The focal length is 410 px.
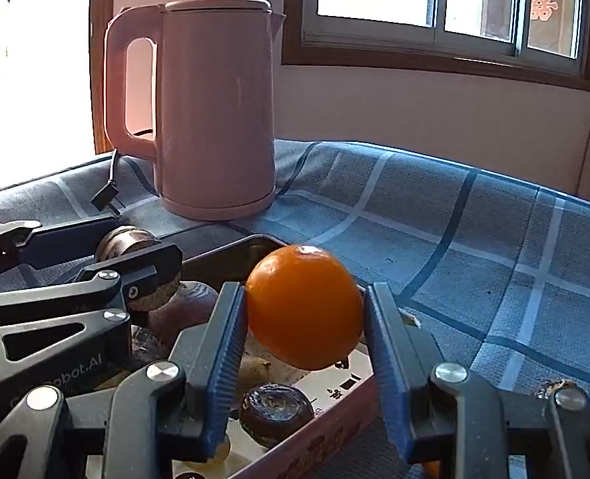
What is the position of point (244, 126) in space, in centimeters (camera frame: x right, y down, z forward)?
(-5.2, -11.5, 40.8)

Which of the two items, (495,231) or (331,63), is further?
(331,63)

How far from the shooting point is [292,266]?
119 mm

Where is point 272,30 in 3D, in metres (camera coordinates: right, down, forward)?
(-0.025, -0.221, 0.393)

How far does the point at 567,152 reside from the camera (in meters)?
1.824

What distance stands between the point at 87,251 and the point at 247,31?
0.281m

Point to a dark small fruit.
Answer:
(561,390)

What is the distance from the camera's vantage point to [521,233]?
14.25 inches

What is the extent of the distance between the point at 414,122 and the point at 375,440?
1.332m

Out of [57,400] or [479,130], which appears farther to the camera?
[479,130]

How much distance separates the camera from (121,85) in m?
0.380

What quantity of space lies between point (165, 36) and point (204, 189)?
16.5 cm

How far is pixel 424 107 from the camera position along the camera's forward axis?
135.6 cm

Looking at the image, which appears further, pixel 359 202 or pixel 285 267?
pixel 359 202

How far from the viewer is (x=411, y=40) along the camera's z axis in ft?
4.215

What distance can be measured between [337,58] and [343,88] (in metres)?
0.100

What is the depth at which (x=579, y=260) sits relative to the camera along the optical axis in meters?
0.324

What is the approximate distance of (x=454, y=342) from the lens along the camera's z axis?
0.909 feet
